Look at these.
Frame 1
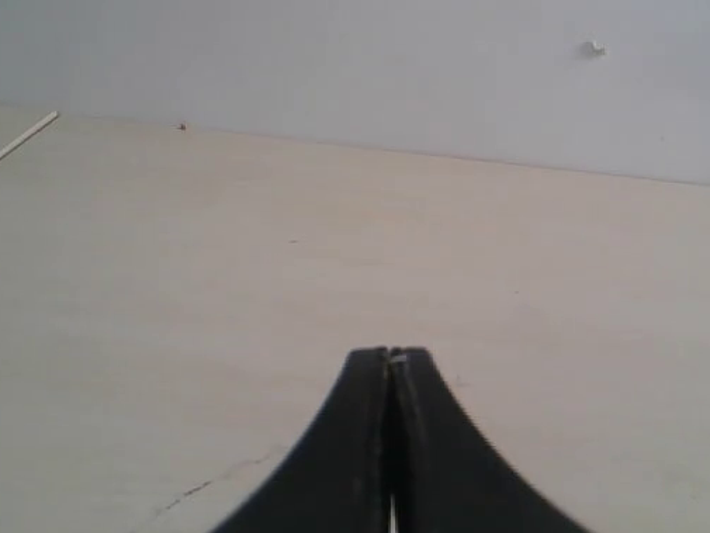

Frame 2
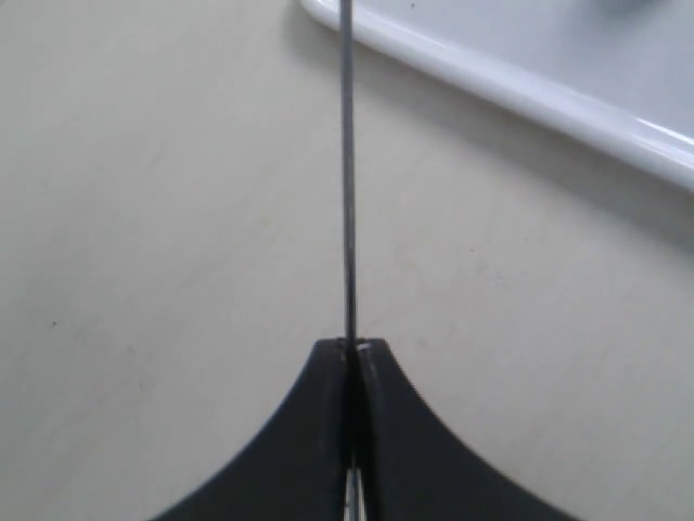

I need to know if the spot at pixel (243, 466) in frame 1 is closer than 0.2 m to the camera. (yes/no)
no
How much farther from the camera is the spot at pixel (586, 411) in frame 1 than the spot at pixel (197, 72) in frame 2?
0.134 m
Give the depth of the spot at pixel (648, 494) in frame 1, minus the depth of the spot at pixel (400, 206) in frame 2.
0.156 m
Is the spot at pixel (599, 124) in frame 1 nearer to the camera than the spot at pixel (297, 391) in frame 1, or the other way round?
the spot at pixel (297, 391) in frame 1
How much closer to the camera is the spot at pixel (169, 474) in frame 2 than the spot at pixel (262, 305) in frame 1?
0.270 m
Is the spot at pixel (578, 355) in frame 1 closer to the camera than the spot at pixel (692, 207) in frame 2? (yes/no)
no
